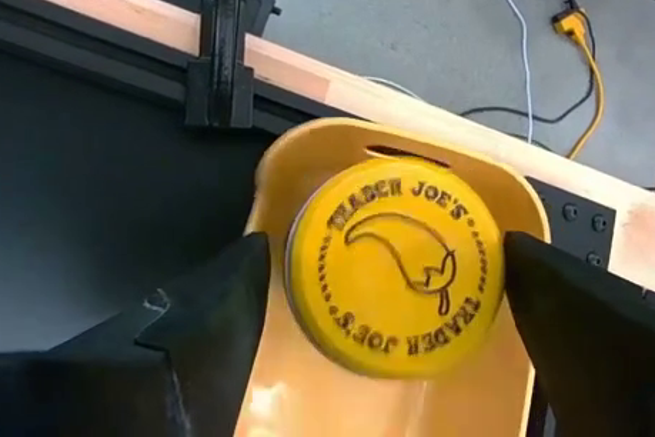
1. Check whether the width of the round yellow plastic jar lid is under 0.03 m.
No
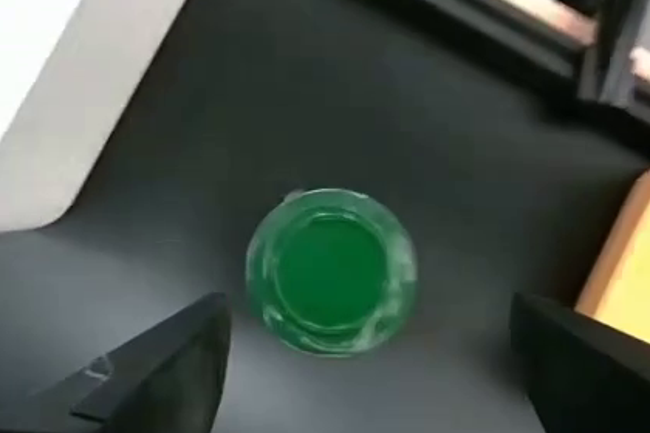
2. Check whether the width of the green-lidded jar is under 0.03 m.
No
